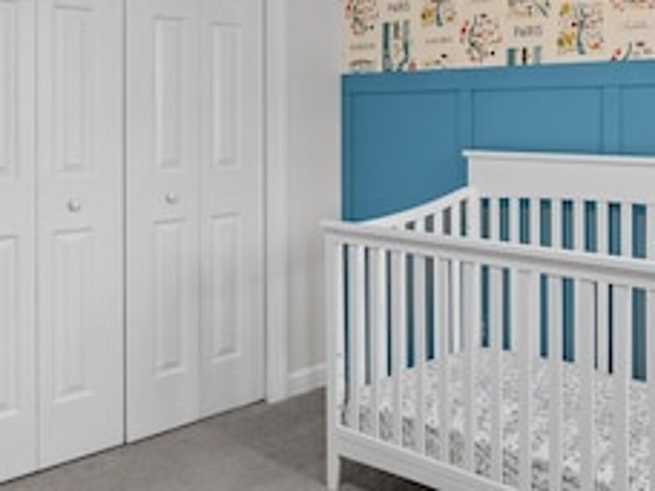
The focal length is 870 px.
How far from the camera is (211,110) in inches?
134

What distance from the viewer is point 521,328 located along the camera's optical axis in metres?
2.21

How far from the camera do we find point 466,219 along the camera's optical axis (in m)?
3.18

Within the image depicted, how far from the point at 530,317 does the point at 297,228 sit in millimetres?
1679

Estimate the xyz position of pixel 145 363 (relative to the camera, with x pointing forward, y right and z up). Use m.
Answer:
(3.39, -0.62, -0.40)

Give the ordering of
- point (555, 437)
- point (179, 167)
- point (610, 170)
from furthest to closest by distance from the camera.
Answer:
point (179, 167)
point (610, 170)
point (555, 437)

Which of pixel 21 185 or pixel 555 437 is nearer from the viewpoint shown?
pixel 555 437

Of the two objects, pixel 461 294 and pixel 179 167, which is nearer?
pixel 461 294

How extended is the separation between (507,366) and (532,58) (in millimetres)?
1090

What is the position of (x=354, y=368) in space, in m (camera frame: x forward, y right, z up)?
(2.77, 0.10, -0.37)

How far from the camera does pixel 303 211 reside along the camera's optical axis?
3.74 meters

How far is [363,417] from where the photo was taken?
108 inches

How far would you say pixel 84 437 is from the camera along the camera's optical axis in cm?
328

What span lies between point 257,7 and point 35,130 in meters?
0.97

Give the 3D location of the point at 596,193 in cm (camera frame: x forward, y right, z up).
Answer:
(275, 88, 17)

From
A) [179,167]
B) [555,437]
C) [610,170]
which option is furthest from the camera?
[179,167]

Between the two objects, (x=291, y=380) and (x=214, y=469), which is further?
(x=291, y=380)

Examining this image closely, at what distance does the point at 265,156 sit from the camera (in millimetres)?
3587

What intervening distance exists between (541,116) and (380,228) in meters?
0.80

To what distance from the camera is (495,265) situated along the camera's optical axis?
7.55 feet

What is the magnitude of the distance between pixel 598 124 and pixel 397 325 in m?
0.97

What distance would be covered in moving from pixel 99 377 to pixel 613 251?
181 cm

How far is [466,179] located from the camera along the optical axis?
3313mm
